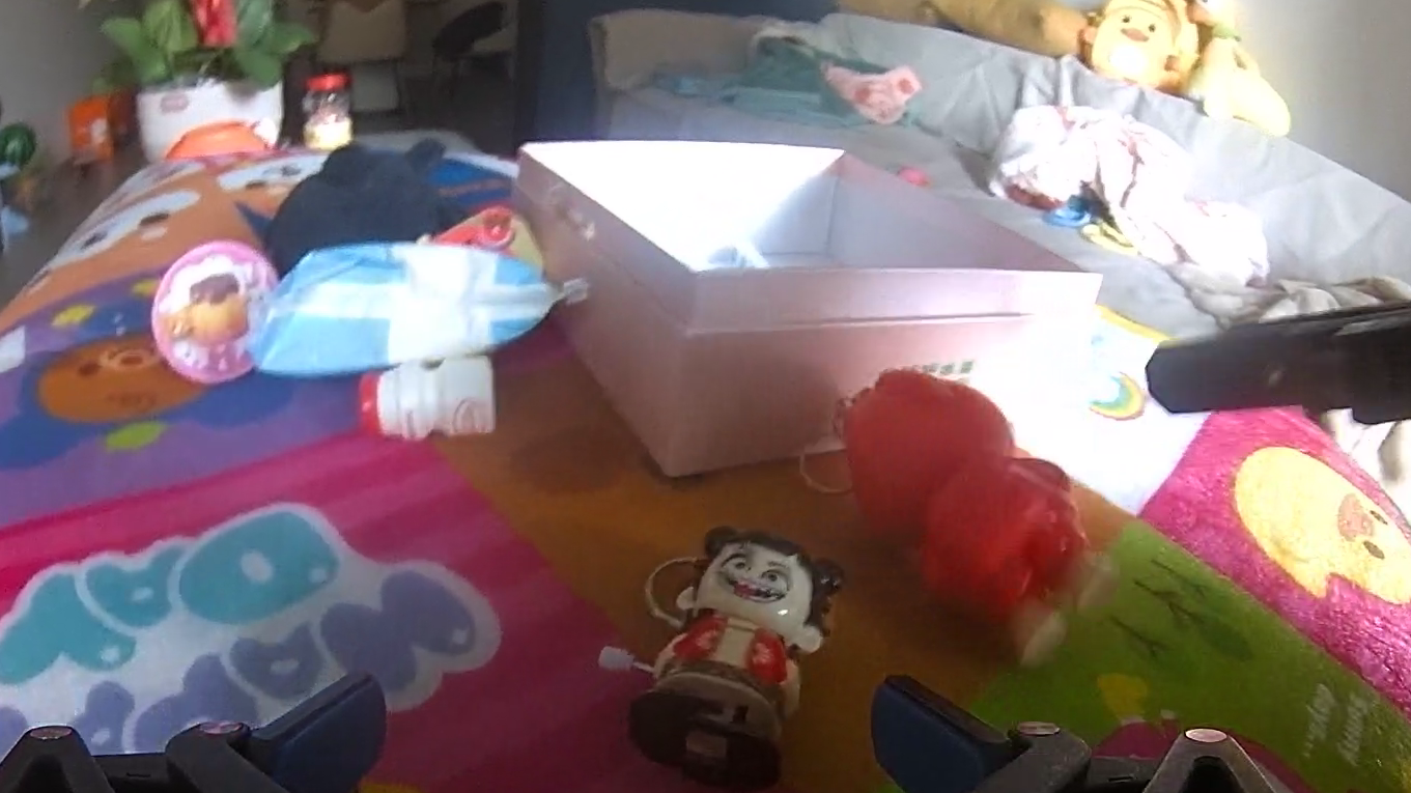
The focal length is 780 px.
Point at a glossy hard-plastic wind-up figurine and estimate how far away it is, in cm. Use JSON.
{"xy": [732, 650], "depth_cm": 15.0}
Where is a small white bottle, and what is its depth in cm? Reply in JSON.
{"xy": [431, 412], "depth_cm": 24.2}
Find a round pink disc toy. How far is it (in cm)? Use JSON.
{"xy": [214, 313], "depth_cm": 26.5}
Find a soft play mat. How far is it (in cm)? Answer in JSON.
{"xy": [136, 474], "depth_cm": 21.9}
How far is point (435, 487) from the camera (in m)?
0.232
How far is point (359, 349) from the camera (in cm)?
24.2
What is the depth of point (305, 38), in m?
1.050
